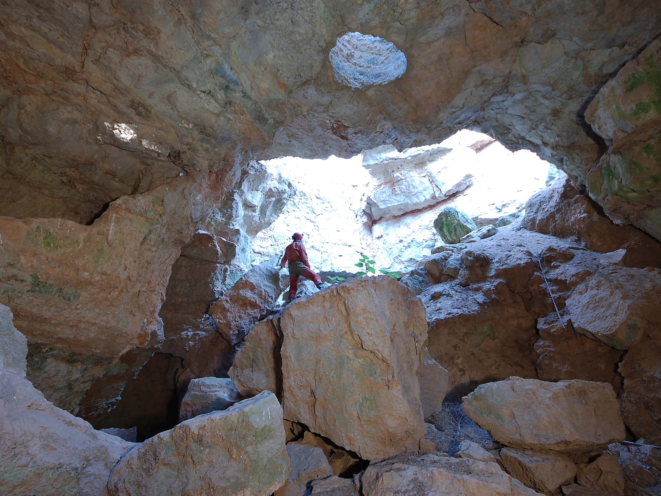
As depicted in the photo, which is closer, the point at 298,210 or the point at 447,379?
the point at 447,379

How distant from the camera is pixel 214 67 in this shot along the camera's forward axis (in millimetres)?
3862

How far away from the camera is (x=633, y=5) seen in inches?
146

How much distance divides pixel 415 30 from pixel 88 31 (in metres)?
3.33

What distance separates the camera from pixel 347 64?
180 inches

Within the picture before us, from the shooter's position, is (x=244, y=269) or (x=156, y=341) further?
(x=244, y=269)

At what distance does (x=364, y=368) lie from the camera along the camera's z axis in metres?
2.98

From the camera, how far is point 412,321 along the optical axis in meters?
3.50

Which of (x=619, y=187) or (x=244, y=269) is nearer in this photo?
(x=619, y=187)

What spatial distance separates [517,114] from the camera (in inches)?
213

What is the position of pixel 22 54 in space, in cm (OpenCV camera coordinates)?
(-280, -176, 335)

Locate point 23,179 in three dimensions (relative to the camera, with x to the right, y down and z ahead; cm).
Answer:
(-338, -75, 404)

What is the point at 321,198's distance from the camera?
13193mm

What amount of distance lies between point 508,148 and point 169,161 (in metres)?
5.54

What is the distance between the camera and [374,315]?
3.01 meters

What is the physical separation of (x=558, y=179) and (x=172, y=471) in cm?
738

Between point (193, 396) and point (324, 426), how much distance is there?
1.55 m

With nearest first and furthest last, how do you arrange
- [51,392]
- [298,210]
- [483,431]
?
[483,431]
[51,392]
[298,210]

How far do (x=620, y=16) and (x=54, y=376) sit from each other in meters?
7.55

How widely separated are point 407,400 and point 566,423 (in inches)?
52.6

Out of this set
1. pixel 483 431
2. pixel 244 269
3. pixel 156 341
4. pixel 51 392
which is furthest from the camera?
pixel 244 269

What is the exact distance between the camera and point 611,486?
2857 millimetres

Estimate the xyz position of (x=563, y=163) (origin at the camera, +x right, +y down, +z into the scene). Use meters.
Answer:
(3.73, -1.36, 5.67)
